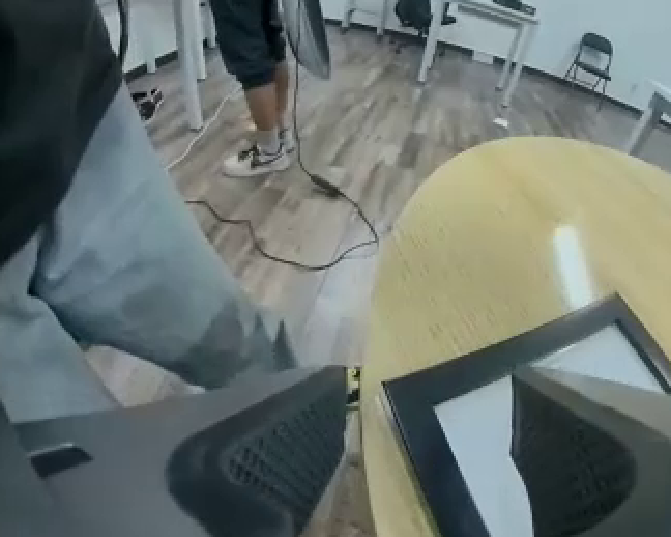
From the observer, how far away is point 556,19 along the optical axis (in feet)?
7.797

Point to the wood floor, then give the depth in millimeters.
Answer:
(324, 231), 1207 millimeters

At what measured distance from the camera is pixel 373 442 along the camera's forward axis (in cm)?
13.3

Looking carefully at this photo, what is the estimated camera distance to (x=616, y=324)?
0.145m

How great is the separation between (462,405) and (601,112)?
4162 mm

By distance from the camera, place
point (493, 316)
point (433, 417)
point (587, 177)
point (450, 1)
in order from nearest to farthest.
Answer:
point (433, 417) < point (493, 316) < point (587, 177) < point (450, 1)

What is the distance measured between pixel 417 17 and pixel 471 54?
35.70 inches

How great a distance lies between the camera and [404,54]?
2.758 m

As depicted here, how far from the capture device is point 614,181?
25.5 cm

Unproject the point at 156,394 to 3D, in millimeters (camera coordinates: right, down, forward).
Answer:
(-502, 352, 850)

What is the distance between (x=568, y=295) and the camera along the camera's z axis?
0.172 m

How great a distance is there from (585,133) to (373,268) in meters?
2.491

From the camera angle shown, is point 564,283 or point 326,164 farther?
point 326,164

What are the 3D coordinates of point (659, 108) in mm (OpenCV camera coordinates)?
(1117, -537, 622)

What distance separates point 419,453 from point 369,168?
1.460 m

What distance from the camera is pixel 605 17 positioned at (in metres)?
2.044

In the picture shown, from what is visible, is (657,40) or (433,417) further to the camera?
(657,40)

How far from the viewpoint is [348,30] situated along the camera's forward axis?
325.2 cm
